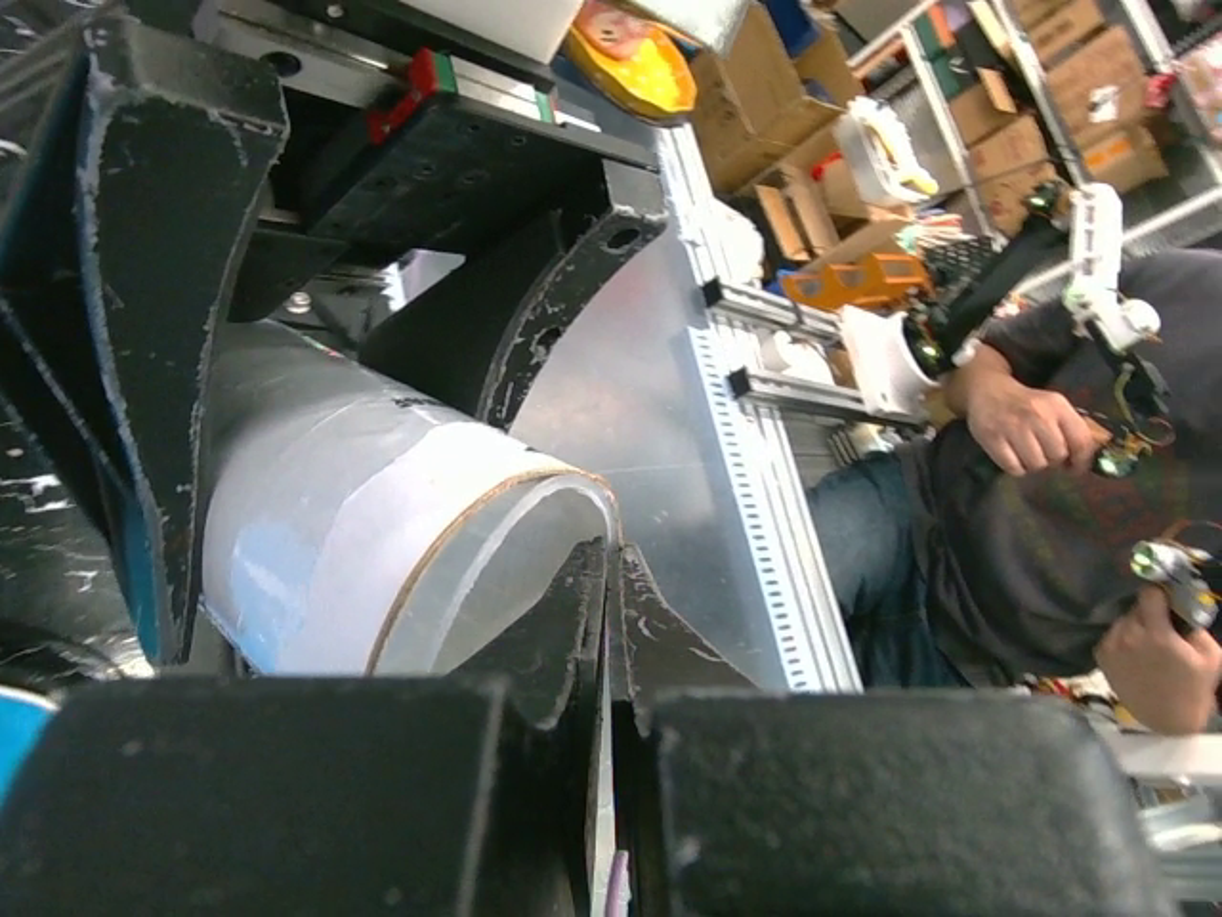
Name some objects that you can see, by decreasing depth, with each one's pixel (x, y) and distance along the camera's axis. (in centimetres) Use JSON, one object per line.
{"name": "cardboard box", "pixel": [974, 113], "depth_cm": 311.4}
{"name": "cardboard box", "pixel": [1003, 195], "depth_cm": 304.5}
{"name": "cardboard box", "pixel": [1020, 146], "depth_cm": 299.8}
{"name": "cardboard box", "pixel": [1096, 92], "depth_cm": 287.4}
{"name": "cardboard box", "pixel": [1127, 159], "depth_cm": 287.1}
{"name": "cardboard box", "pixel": [753, 107], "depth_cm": 239.1}
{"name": "white plastic container", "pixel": [879, 182], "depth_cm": 234.3}
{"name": "yellow plastic bowl", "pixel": [657, 85], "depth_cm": 83.5}
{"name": "white plastic container", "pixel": [358, 522], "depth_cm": 11.8}

